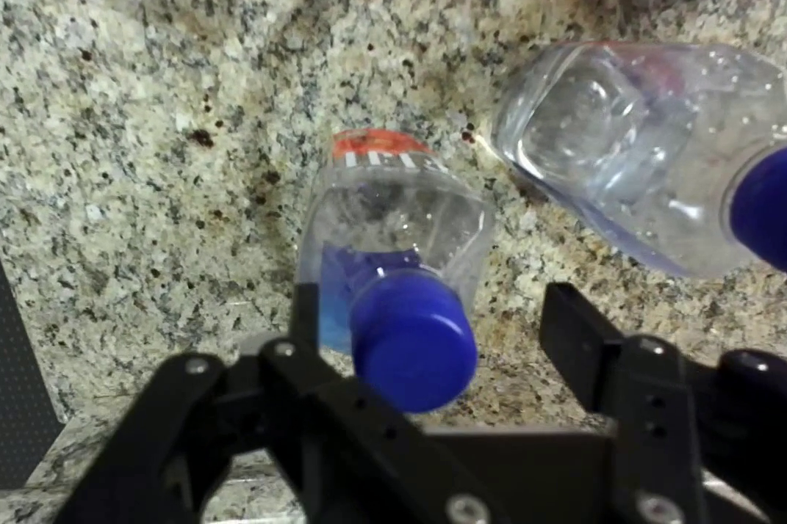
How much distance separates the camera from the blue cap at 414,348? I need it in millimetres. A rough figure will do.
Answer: 126
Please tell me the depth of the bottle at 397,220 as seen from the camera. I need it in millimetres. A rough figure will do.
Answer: 165
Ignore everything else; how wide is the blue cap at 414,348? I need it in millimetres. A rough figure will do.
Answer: 29
